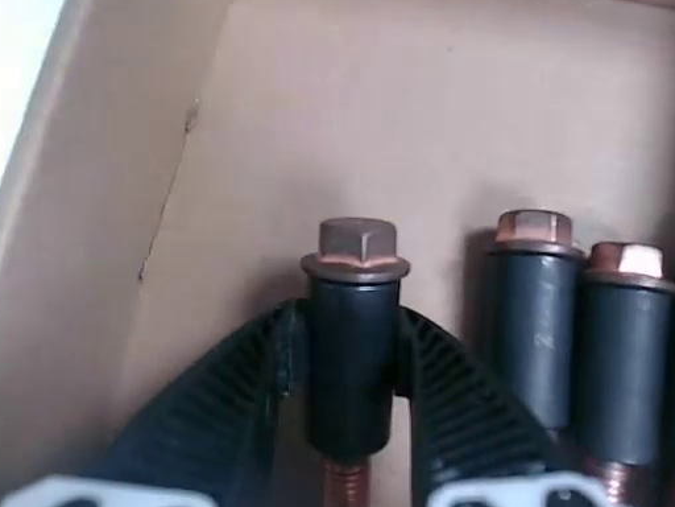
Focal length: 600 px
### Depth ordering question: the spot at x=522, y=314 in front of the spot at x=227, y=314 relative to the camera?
yes

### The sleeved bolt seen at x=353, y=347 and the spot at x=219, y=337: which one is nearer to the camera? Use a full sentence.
Comparing the sleeved bolt seen at x=353, y=347 and the spot at x=219, y=337, the smaller distance from the camera belongs to the sleeved bolt seen at x=353, y=347.

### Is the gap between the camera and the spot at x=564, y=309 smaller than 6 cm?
no

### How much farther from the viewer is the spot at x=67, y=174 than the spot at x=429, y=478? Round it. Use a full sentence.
Relative to the camera, the spot at x=67, y=174 is deeper than the spot at x=429, y=478 by 4 cm.

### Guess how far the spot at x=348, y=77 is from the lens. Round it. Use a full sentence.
The estimated depth of the spot at x=348, y=77 from the camera is 16 cm.

